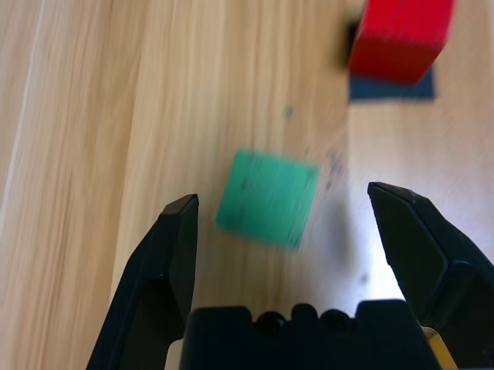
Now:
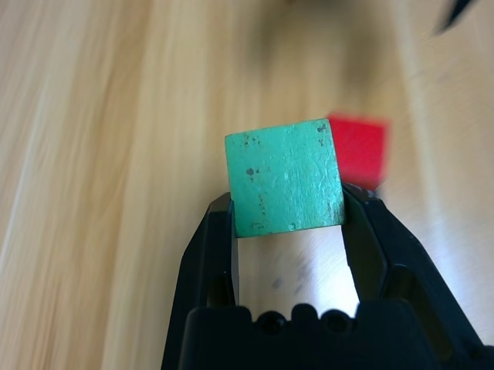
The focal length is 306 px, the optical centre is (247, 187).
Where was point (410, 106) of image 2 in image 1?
out of view
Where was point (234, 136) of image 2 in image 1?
moved
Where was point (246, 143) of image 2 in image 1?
moved
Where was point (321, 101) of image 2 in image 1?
out of view
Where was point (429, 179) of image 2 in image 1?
out of view
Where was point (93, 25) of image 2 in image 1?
out of view
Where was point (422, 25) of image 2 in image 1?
out of view
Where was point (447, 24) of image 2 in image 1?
out of view
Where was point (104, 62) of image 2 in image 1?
out of view
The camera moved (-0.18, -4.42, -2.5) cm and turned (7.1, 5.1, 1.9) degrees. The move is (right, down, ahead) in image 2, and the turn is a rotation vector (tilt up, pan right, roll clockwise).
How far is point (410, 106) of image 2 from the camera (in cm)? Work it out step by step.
Same point in image 1: out of view, so can't triangulate
Estimated depth ≈ 24.9 cm
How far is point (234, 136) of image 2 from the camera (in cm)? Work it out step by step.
Same point in image 1: it moved, so can't triangulate
Estimated depth ≈ 12.2 cm
